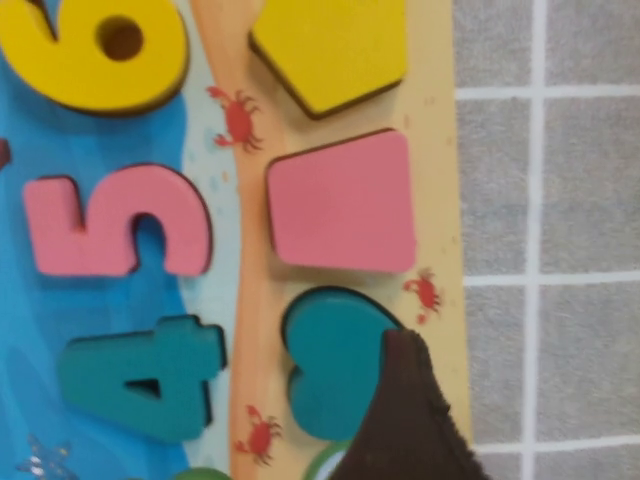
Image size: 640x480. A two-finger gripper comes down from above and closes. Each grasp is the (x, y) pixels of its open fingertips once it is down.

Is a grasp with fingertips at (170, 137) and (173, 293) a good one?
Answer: Yes

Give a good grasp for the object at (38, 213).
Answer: [[4, 212], [236, 207]]

